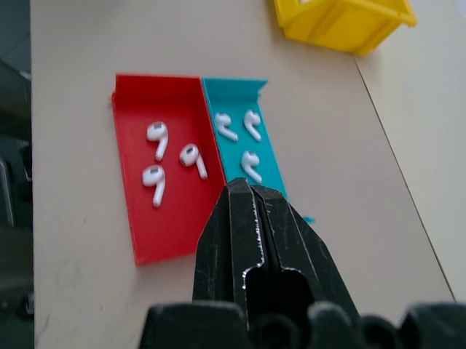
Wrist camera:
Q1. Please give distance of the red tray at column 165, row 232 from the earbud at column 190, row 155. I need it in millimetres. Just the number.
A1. 67

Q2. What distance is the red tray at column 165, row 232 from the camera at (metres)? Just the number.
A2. 0.225

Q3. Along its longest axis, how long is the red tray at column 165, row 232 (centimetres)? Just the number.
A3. 14.8

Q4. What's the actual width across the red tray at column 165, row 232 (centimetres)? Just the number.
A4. 8.0

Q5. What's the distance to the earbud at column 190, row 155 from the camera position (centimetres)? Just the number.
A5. 24.6

